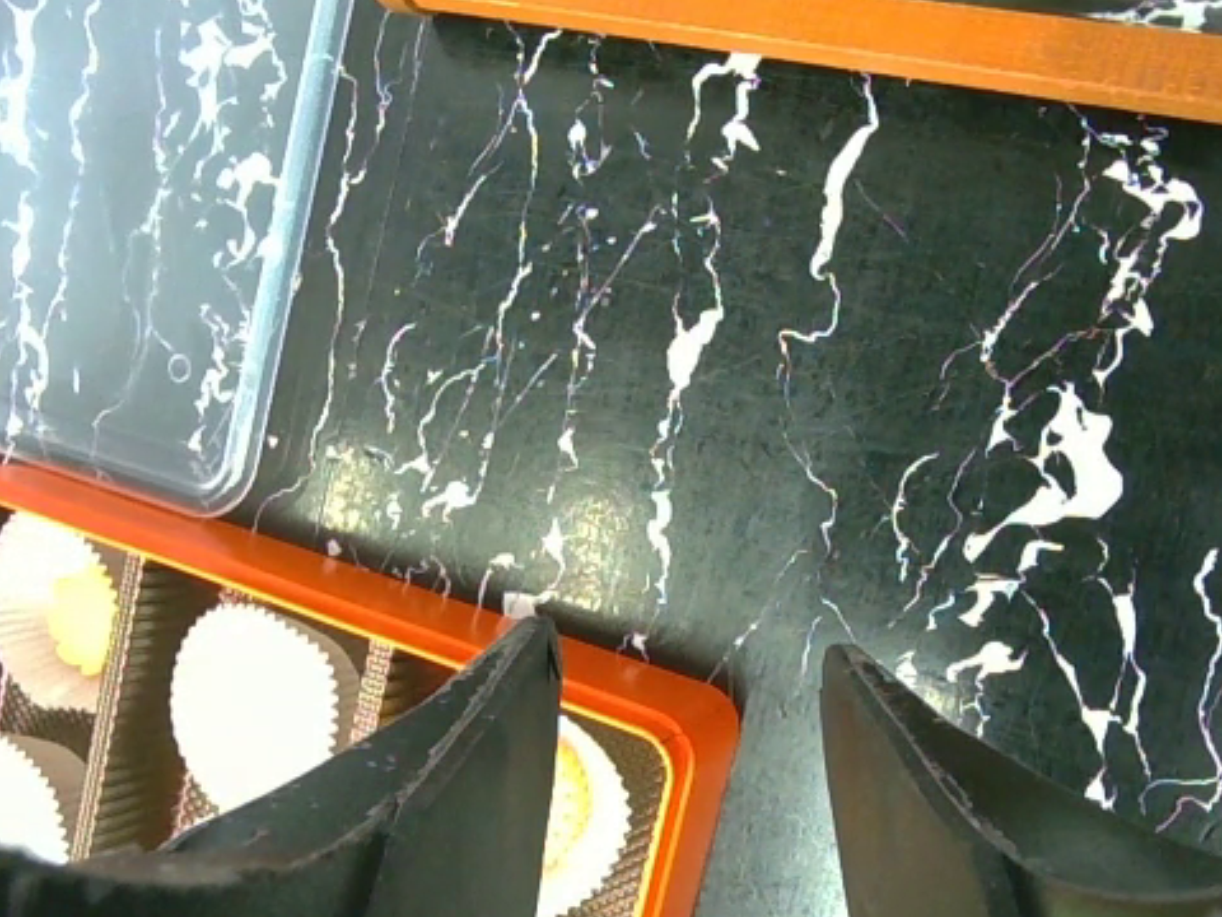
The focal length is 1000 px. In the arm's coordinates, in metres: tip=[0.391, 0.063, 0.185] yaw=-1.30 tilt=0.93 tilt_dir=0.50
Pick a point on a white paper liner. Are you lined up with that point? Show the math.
White paper liner: pixel (263, 686)
Spot straight below the gripper: (849, 606)
Gap right in the picture ~ -0.195 m
Gap up in the picture ~ -0.027 m
Picture right, in the arm's axes = (cos(yaw), sin(yaw)) = (cos(-1.30), sin(-1.30)) = (0.267, -0.964)
Picture up, in the arm's axes = (-sin(yaw), cos(yaw)) = (0.964, 0.267)
Move = gap right * picture right + gap up * picture up = -0.195 * (0.267, -0.964) + (-0.027) * (0.964, 0.267) = (-0.078, 0.181) m
Goal = tip + move = (0.391, 0.063) + (-0.078, 0.181) = (0.313, 0.244) m
Distance to move = sqrt((-0.078)**2 + 0.181**2) = 0.197 m
Lined up (within 0.02 m)? 0.197 >= 0.02, so no
